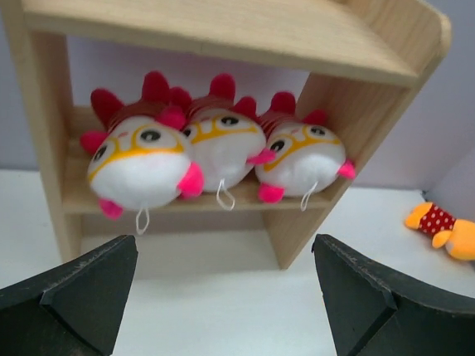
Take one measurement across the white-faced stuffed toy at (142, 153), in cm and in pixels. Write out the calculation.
Physical span ≈ 11.6 cm
Edge pixels: (87, 171), (186, 139)
Apparent span = √((186 − 87)² + (171 − 139)²) = 104 px
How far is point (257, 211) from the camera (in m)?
0.74
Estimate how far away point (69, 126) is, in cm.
43.0
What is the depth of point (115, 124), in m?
0.41
